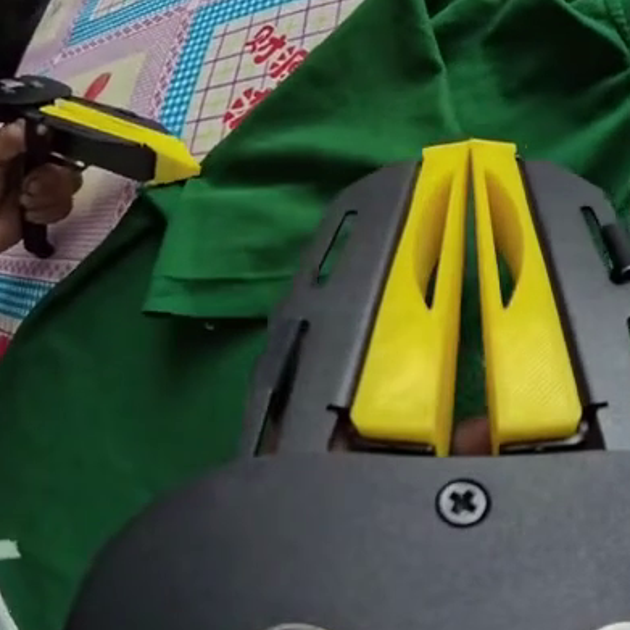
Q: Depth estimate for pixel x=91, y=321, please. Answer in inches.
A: about 13.4 inches
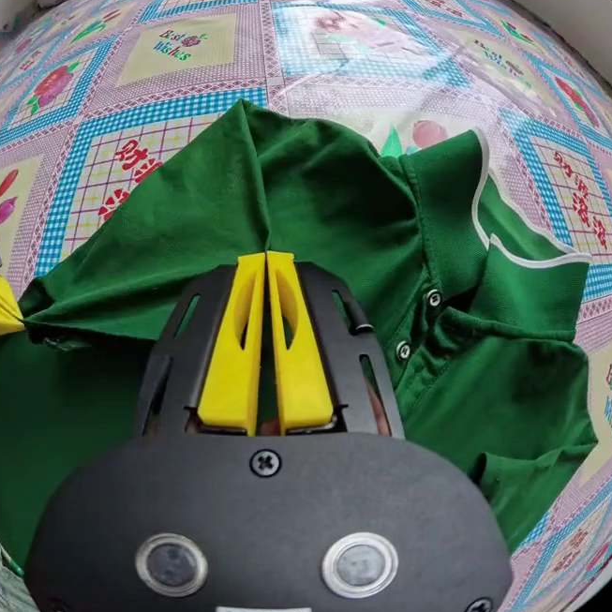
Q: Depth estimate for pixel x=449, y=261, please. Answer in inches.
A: about 7.2 inches
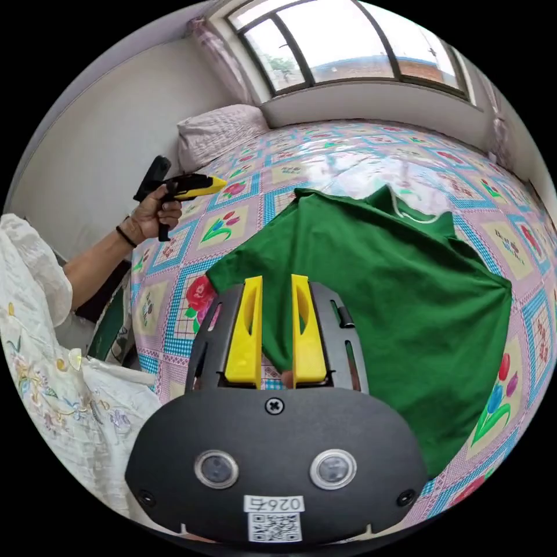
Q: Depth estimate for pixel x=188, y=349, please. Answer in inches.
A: about 12.6 inches
